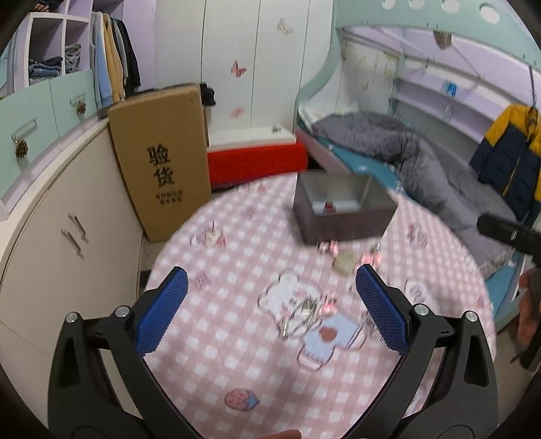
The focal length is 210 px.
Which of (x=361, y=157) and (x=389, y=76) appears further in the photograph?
(x=389, y=76)

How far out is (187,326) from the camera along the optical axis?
0.630ft

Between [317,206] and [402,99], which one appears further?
[402,99]

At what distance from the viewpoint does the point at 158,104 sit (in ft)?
2.268

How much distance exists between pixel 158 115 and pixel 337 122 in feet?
3.985

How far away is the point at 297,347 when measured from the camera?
0.184 metres

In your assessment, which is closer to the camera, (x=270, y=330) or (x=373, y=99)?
(x=270, y=330)

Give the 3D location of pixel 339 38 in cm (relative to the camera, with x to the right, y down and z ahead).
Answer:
(56.3, -142.8, 124.6)

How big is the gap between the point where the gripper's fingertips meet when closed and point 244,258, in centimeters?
15.1

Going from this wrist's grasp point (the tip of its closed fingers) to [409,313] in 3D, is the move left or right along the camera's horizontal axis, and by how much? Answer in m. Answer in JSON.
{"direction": "right", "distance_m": 0.055}

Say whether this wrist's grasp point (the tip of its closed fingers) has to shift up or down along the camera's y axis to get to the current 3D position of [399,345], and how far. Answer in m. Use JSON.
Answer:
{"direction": "down", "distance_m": 0.018}

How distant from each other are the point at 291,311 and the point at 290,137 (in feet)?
4.586

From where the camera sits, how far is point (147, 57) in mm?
920

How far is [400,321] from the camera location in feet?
0.198

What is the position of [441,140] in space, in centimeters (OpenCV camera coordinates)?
(155.6, -62.1, 136.9)

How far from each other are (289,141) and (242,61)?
2.362 ft

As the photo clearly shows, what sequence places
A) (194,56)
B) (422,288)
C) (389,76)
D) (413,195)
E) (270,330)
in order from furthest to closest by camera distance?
(389,76) → (194,56) → (413,195) → (422,288) → (270,330)

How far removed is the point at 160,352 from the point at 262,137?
1444mm

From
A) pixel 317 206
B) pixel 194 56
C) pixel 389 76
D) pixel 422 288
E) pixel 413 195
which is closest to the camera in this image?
pixel 422 288

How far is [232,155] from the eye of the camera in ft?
4.401

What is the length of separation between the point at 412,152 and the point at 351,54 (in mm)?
1127

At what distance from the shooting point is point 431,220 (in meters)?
0.354

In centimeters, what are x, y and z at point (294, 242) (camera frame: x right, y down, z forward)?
(3.2, 5.0, 30.0)

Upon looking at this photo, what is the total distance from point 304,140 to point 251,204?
54.22 inches

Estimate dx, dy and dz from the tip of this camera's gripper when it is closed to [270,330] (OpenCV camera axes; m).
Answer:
(-0.001, 0.098, 0.069)

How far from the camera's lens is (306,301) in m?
0.230

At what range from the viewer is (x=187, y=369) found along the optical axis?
153mm
